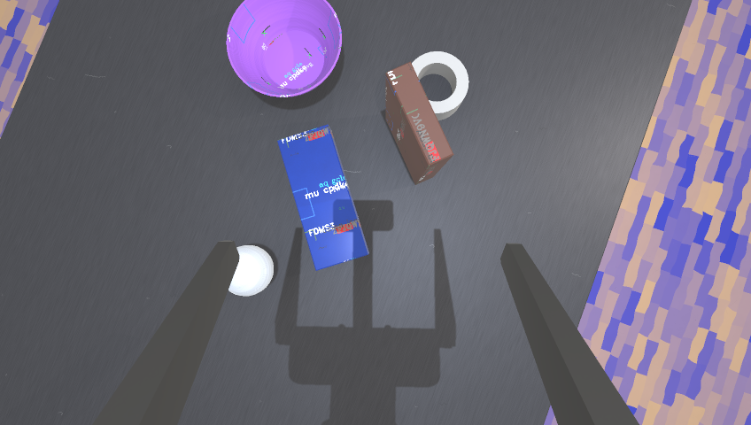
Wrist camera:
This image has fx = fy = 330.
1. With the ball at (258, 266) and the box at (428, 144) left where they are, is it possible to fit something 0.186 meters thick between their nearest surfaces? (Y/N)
N.
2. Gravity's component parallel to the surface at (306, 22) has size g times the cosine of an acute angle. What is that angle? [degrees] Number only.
36
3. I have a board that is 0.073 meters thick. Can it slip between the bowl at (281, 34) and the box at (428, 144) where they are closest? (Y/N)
N.
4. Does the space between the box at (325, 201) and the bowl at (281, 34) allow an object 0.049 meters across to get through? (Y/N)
N.
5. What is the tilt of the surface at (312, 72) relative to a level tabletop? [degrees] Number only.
0
